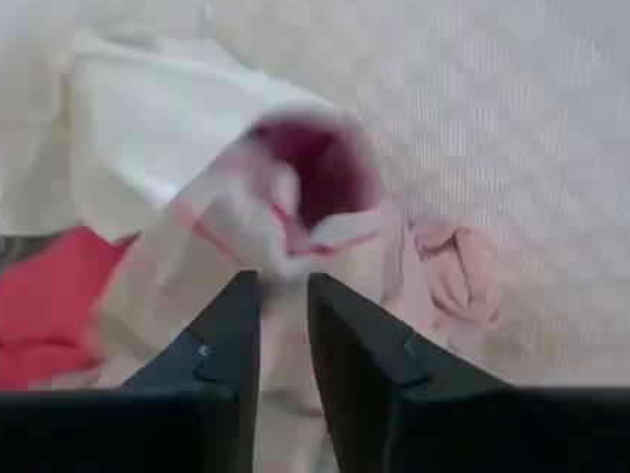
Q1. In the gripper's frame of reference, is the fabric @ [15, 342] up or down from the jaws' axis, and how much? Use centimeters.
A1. 9.0 down

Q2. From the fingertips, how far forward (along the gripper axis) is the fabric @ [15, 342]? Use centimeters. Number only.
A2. 10.2

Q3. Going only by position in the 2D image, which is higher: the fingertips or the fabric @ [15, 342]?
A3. the fingertips

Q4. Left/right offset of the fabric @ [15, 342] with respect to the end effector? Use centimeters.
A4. 12.7 left

